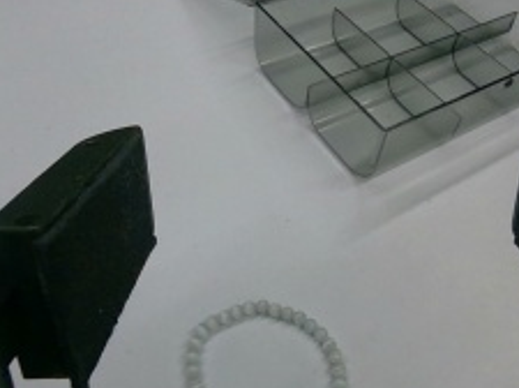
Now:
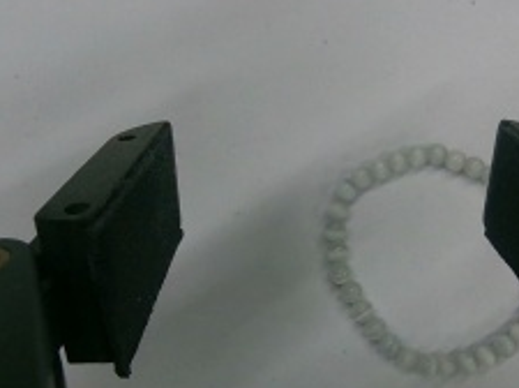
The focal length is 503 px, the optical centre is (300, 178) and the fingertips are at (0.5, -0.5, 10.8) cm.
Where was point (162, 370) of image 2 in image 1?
out of view
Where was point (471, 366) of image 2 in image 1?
out of view
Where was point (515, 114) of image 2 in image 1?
[315, 280]
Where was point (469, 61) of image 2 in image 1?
[284, 251]
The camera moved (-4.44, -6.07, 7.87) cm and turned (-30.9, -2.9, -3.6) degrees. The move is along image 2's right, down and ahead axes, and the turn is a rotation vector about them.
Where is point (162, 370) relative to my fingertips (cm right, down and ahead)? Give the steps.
Same point in image 1: out of view, so can't triangulate
Depth by eye: about 13.4 cm
Right of the camera = (x - centre x) * depth / focal length = (162 - 300) * 13.4 / 503 = -3.7 cm
Down from the camera = (y - centre y) * depth / focal length = (370 - 178) * 13.4 / 503 = 5.1 cm
Offset = (right, down, depth) - fingertips = (-3.7, 5.1, 13.4) - (0.5, -0.5, 10.8) = (-4.2, 5.6, 2.6) cm
Between the fingers? no
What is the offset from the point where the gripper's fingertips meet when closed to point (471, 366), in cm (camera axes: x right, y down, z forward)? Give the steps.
Same point in image 1: out of view, so can't triangulate
Depth by eye: about 14.0 cm
Right of the camera = (x - centre x) * depth / focal length = (471 - 300) * 14.0 / 503 = 4.8 cm
Down from the camera = (y - centre y) * depth / focal length = (366 - 178) * 14.0 / 503 = 5.2 cm
Offset = (right, down, depth) - fingertips = (4.8, 5.2, 14.0) - (0.5, -0.5, 10.8) = (4.3, 5.7, 3.2) cm
Between the fingers? no
